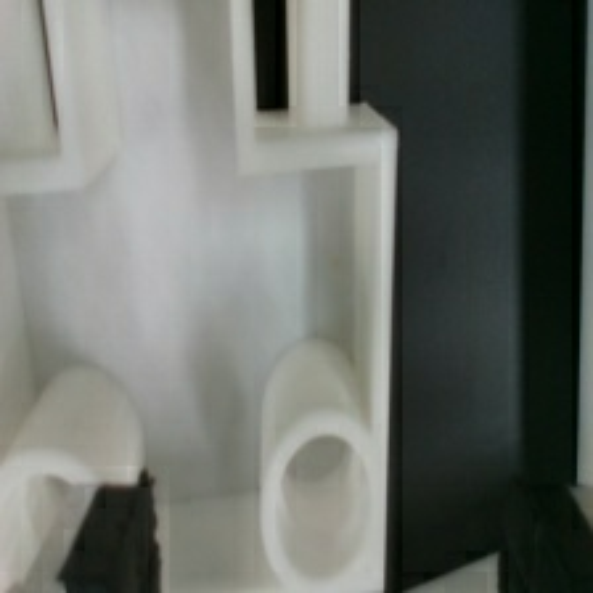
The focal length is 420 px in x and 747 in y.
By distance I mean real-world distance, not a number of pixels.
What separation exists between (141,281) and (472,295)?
0.331ft

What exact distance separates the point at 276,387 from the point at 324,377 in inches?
0.63

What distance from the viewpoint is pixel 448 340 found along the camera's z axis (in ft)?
0.44

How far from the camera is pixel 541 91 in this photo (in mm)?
122

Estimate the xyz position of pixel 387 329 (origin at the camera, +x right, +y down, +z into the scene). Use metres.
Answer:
(0.021, 0.005, 0.101)

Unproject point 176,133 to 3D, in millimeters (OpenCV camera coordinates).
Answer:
(-34, -24, 113)

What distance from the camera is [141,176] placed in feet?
0.38

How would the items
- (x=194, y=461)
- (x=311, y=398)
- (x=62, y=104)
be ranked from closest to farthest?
(x=62, y=104) < (x=311, y=398) < (x=194, y=461)

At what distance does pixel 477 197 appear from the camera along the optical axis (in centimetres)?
12.7

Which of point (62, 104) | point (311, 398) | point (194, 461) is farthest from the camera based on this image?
point (194, 461)

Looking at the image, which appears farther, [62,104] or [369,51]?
[369,51]

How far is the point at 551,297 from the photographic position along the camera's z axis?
0.14 m

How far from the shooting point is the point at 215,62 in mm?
110

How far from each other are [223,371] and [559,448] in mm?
117

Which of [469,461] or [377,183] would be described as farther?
[469,461]

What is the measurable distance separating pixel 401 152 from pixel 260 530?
0.247 feet

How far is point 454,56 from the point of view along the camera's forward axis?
0.12 metres

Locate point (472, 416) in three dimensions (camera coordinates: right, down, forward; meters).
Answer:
(0.058, 0.024, 0.142)

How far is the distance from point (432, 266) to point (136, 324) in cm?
9.0

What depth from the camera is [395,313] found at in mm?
131

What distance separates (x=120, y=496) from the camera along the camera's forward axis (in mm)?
75

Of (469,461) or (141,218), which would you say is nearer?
(141,218)
